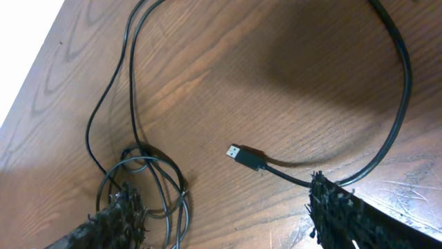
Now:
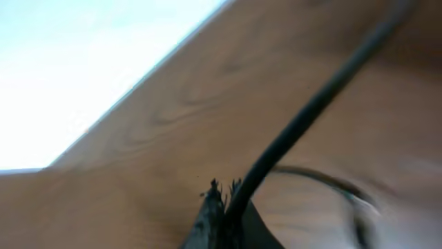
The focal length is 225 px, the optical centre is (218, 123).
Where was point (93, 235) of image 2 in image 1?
[33, 206]
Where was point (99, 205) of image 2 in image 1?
[34, 172]
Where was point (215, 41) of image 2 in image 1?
out of view
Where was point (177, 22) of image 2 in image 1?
out of view
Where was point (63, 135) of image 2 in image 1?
out of view
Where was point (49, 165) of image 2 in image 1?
out of view
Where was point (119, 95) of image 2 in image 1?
[37, 49]
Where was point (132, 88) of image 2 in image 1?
[48, 38]
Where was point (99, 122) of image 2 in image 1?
[23, 88]
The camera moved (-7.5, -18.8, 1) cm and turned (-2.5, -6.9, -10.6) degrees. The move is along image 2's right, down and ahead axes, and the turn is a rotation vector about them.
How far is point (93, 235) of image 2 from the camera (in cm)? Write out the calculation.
Same point in image 1: (33, 206)
Lens distortion: small
Without the rotation = (33, 206) rotated by (2.5, 6.9, 10.6) degrees = (66, 159)
Parallax in y = 159 - 235 = -76 px
Pixels from centre = 159 - 123 = 36 px
Depth = (focal length · move down - pixels from centre · move ahead) / parallax = (225 · (-18.8) - 36 · 1) / (-76) = (-4230 - 36) / (-76) = -4266 / (-76) = 56.1 cm
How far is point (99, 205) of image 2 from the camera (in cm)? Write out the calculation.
Same point in image 1: (34, 172)
Lens distortion: small
Without the rotation = (34, 172) rotated by (2.5, 6.9, 10.6) degrees = (72, 129)
Parallax in y = 129 - 205 = -76 px
Pixels from centre = 129 - 123 = 6 px
Depth = (focal length · move down - pixels from centre · move ahead) / parallax = (225 · (-18.8) - 6 · 1) / (-76) = (-4230 - 6) / (-76) = -4236 / (-76) = 55.7 cm
